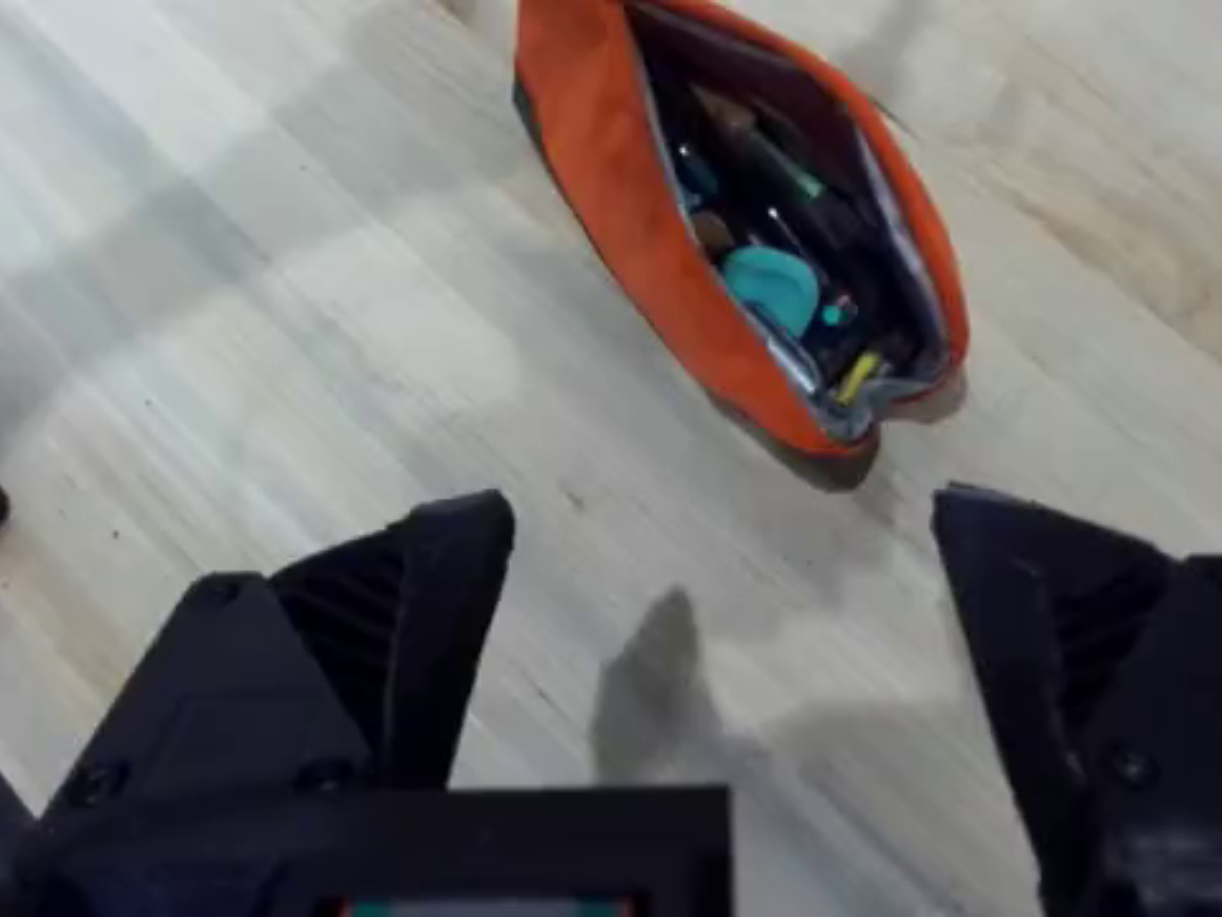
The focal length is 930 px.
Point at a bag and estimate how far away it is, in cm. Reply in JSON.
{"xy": [737, 179], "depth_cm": 36.1}
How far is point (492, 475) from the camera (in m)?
0.382
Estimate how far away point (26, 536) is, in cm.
39.6
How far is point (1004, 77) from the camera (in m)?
0.397
